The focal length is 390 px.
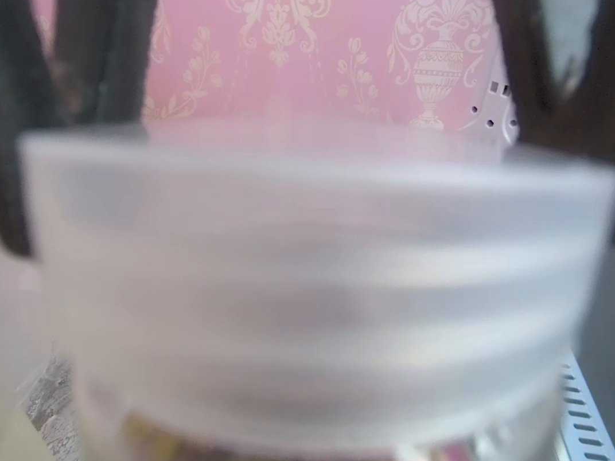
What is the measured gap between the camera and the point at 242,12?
64.1 centimetres

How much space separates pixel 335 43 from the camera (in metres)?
0.652

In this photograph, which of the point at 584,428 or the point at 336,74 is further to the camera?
the point at 336,74

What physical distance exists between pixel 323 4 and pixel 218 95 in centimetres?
24.7

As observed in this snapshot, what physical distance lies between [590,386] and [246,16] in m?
0.662

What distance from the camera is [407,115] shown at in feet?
2.328

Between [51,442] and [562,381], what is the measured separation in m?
0.444

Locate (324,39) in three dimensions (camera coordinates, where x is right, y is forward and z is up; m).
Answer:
(0.029, 0.649, 0.304)

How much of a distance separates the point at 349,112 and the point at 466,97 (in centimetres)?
20.8

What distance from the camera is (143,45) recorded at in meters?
0.070

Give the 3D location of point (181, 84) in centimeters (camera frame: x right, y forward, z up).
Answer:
(-23.7, 72.7, 25.9)

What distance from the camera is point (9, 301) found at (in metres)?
0.140

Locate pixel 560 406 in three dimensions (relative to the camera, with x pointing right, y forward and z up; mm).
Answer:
(225, 342, -146)

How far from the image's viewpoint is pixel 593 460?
1.021ft

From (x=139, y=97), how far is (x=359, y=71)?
25.64 inches

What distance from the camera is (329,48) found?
658 mm

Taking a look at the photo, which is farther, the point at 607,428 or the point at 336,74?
the point at 336,74

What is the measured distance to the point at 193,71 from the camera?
71.1 centimetres

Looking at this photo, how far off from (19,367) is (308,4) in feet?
2.051

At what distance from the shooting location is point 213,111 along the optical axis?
2.468 ft
